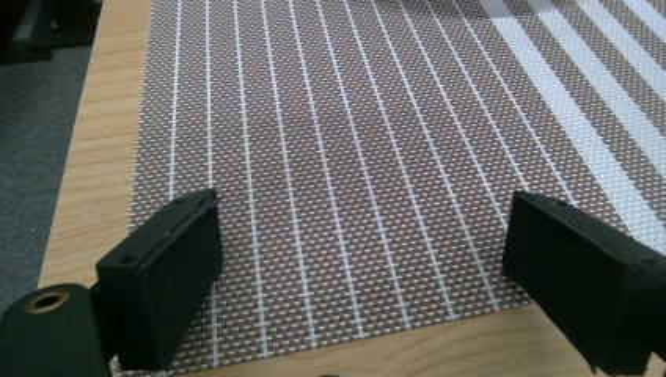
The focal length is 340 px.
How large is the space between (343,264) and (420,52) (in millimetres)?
96

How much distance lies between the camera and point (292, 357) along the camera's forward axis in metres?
0.089

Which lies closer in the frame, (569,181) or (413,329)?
(413,329)

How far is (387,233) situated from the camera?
0.105m

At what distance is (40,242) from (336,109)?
2.874ft

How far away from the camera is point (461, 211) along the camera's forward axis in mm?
109

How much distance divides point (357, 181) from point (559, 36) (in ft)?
0.386

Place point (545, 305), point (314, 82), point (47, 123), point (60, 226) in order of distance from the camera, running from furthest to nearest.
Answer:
point (47, 123), point (314, 82), point (60, 226), point (545, 305)

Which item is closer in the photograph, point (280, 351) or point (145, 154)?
point (280, 351)

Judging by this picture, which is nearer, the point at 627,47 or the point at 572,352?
the point at 572,352

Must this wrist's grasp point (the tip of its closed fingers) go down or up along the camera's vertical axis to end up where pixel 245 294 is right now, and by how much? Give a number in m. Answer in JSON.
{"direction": "down", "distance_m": 0.023}

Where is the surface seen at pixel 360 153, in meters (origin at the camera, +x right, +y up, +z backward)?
(0.009, 0.012, -0.119)

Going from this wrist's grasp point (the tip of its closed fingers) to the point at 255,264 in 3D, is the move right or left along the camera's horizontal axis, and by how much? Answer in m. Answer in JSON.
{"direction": "left", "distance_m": 0.033}

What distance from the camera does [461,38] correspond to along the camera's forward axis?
0.484 feet

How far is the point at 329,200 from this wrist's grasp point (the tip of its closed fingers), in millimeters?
12

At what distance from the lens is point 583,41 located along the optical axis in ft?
0.484

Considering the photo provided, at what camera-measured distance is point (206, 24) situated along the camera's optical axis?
0.150m

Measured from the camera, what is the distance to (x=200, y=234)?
0.252 feet

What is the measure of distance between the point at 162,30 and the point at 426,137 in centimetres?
12.2

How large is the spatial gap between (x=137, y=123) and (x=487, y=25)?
152mm

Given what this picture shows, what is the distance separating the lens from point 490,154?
0.390 ft

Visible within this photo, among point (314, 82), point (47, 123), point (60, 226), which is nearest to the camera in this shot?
point (60, 226)

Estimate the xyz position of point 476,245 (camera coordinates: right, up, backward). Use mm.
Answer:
(44, -17, -103)

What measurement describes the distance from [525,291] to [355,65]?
101 mm

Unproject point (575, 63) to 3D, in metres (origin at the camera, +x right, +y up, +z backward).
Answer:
(0.101, 0.052, -0.141)

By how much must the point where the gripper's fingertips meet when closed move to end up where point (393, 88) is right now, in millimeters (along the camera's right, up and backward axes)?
(14, 46, -19)

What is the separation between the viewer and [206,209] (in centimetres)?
8.0
